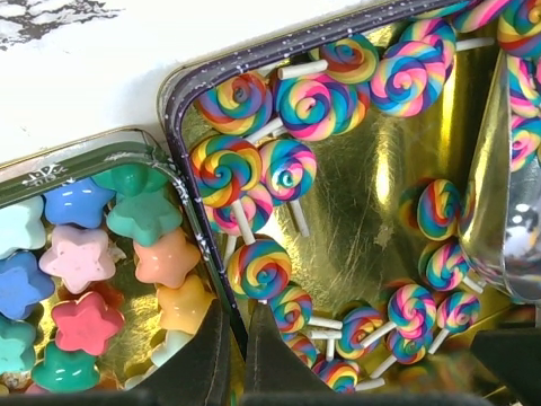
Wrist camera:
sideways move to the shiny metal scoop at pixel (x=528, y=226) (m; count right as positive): 0.11
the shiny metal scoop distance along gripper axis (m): 0.04
